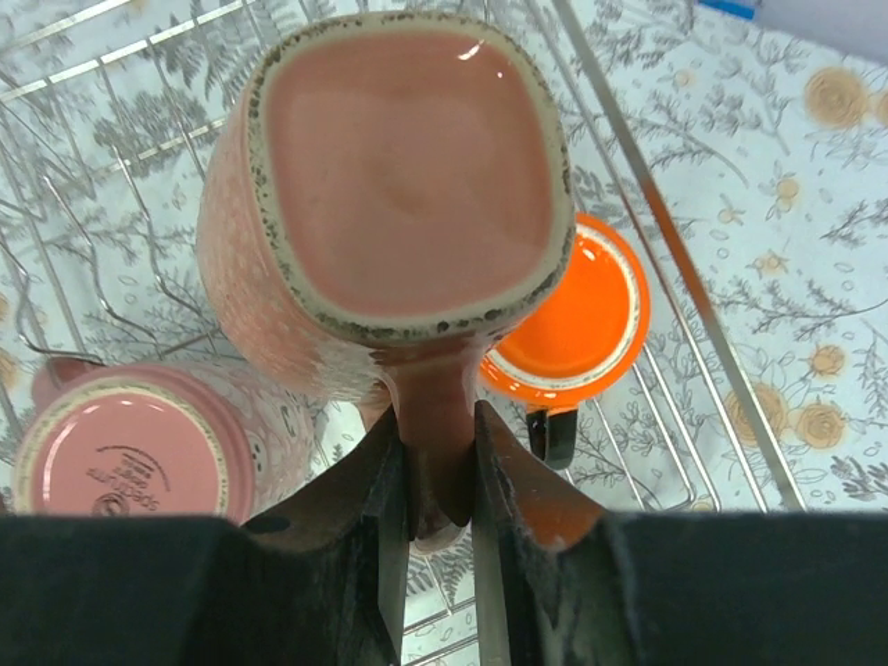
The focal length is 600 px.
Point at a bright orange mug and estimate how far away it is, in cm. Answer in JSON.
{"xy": [573, 319], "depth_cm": 24.6}
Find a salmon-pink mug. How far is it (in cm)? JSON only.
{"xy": [405, 182], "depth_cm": 9.0}
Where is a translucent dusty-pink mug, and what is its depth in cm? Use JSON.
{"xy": [128, 465], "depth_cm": 21.2}
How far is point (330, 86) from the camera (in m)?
0.088
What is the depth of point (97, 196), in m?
0.359
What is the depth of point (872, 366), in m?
0.360
